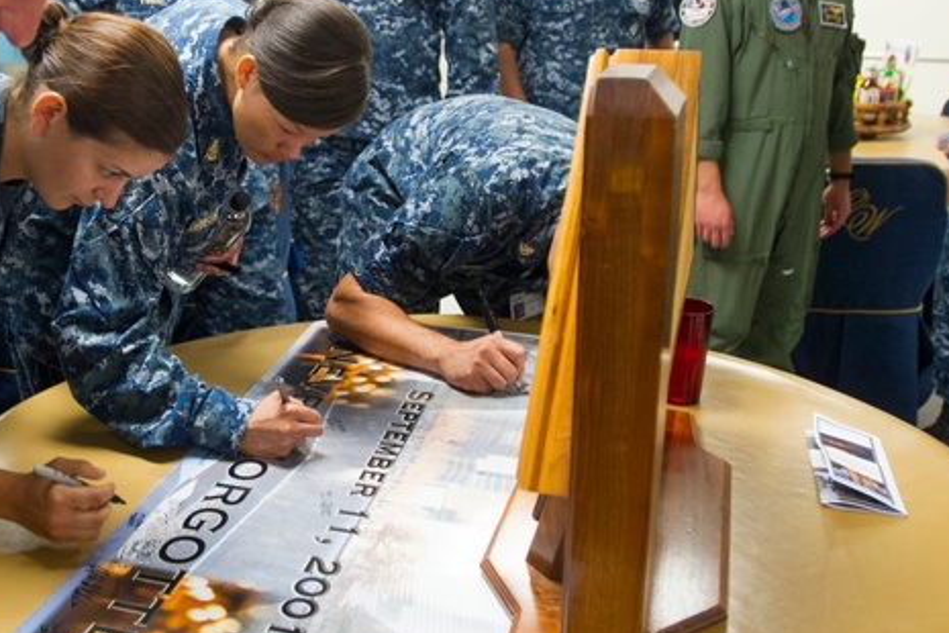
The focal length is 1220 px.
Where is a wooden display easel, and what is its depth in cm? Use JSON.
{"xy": [607, 444], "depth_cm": 108.7}
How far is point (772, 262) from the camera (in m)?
2.99
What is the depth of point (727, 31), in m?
2.87
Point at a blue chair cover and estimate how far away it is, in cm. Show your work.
Position in the image: (878, 288)
Endpoints: (858, 397), (903, 160)
Apparent size = sqrt((903 - 858)**2 + (397 - 160)**2) = 241 px
Physical size ~ 63.0 cm
Distance from the camera = focal length * physical size / apparent size = 1220 * 63.0 / 241 = 318.9 cm
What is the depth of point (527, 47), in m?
4.14
